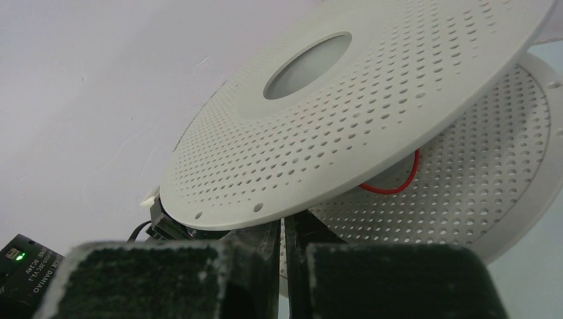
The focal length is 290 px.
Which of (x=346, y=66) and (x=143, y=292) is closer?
(x=143, y=292)

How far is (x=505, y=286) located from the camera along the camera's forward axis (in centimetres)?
28.3

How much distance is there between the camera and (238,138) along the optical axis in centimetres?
12.6

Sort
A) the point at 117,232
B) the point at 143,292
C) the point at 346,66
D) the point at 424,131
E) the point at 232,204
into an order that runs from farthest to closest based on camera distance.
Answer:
the point at 117,232 → the point at 346,66 → the point at 232,204 → the point at 424,131 → the point at 143,292

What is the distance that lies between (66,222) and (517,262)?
0.651 m

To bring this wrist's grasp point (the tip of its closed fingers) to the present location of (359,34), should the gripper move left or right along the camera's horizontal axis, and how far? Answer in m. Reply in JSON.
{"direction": "right", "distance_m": 0.036}

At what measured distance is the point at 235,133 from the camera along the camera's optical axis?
13.2 cm

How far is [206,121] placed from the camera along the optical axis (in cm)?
17.9

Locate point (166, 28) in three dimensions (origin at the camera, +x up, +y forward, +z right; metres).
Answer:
(0.245, 0.526, -0.218)

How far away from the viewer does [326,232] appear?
0.087 metres

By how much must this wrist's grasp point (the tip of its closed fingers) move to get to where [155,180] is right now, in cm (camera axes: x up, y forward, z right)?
(-2.1, 39.9, -24.8)

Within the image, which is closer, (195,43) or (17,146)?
(17,146)

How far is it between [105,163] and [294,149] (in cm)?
52.7

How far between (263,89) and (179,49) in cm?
45.8

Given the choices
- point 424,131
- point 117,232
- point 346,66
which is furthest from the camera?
point 117,232

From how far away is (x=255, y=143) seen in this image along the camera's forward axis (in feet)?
0.366

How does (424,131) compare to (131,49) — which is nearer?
(424,131)

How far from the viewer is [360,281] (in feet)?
0.104

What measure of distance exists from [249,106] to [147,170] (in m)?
0.463

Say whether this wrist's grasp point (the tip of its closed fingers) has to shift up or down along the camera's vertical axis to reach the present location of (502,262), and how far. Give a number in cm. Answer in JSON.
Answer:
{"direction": "down", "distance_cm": 9.0}

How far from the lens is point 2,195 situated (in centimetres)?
45.0

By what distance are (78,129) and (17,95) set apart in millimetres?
92

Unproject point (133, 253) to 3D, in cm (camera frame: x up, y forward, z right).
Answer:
(-1.1, 3.4, -1.8)

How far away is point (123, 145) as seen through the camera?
518 mm

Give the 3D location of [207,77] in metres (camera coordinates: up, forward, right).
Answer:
(0.167, 0.571, -0.153)

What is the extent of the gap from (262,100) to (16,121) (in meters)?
0.511

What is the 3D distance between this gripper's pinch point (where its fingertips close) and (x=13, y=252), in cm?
16.7
